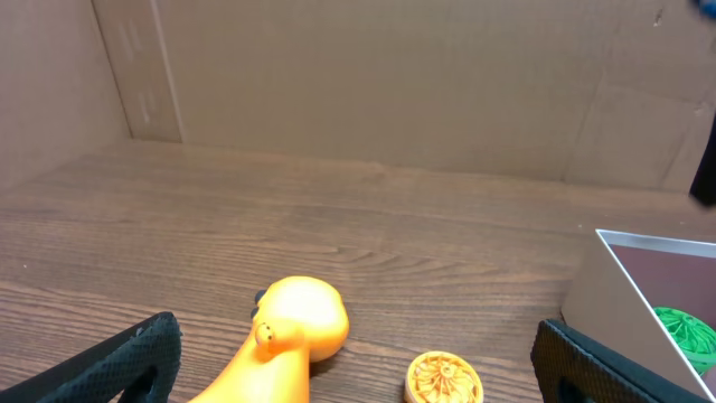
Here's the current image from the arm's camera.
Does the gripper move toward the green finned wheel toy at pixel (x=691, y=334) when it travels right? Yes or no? Yes.
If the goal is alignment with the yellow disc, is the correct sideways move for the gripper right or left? Right.
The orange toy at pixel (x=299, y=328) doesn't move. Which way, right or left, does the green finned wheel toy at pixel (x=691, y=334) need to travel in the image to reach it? Left.
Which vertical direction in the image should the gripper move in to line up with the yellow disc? Down.
